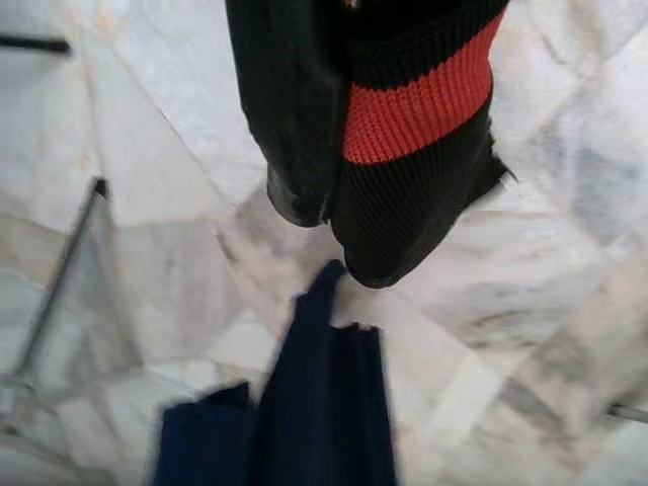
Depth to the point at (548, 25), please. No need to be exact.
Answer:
Its depth is about 59 cm.
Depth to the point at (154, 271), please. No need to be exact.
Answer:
Its depth is about 78 cm.
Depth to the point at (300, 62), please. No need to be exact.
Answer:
Its depth is about 6 cm.
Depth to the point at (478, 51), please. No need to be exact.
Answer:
Its depth is about 6 cm.
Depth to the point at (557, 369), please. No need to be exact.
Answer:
Its depth is about 84 cm.
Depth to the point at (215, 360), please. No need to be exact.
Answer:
Its depth is about 85 cm.
